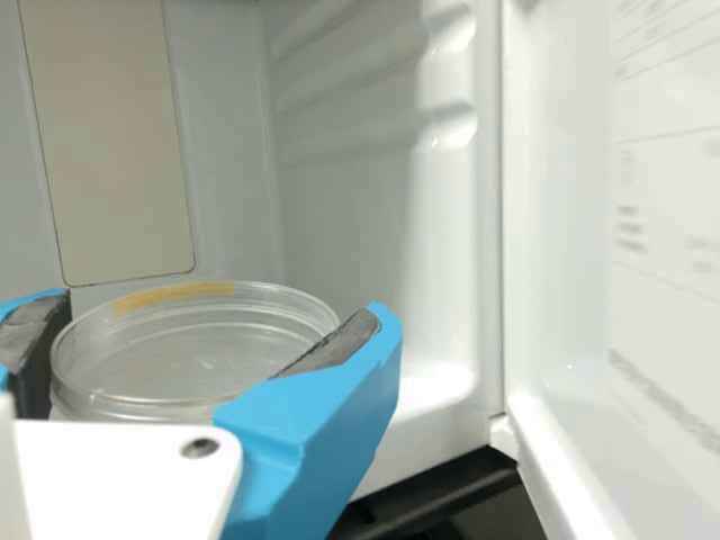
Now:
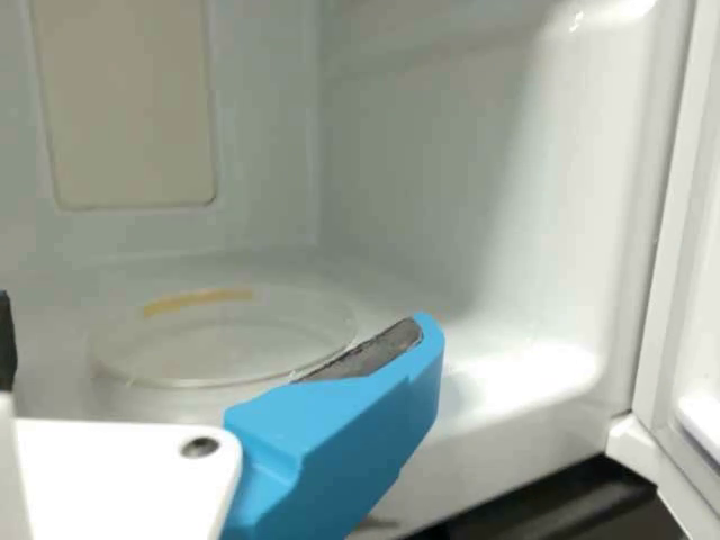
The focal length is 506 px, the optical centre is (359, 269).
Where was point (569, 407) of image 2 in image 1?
[456, 409]
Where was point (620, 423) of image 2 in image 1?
[497, 422]
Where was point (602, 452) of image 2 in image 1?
[487, 444]
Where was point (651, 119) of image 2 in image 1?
[482, 208]
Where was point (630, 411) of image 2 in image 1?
[504, 412]
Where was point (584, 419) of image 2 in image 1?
[469, 418]
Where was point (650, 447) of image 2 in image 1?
[517, 435]
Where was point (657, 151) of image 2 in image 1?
[490, 228]
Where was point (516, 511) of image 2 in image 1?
[424, 490]
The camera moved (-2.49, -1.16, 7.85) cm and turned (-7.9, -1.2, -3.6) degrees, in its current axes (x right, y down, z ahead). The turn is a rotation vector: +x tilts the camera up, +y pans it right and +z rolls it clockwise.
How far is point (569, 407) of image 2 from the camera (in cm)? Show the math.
Match in image 1: (456, 409)
Lens distortion: small
Corrected for the turn = (456, 409) rotated by (7.9, 1.2, 3.6) degrees = (457, 343)
Disparity in x = 457 - 569 = -112 px
Pixels from centre = 457 - 359 = 98 px
Depth = (focal length · move right - pixels from centre · move ahead) / disparity = (506 · (-2.49) - 98 · 7.85) / (-112) = (-1259.94 - 769.3) / (-112) = -2029.24 / (-112) = 18.1 cm
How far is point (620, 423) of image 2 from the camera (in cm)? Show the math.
Match in image 1: (497, 422)
Lens distortion: small
Corrected for the turn = (497, 422) rotated by (7.9, 1.2, 3.6) degrees = (496, 357)
Disparity in x = 496 - 620 = -124 px
Pixels from centre = 496 - 359 = 137 px
Depth = (focal length · move right - pixels from centre · move ahead) / disparity = (506 · (-2.49) - 137 · 7.85) / (-124) = (-1259.94 - 1075.45) / (-124) = -2335.39 / (-124) = 18.8 cm
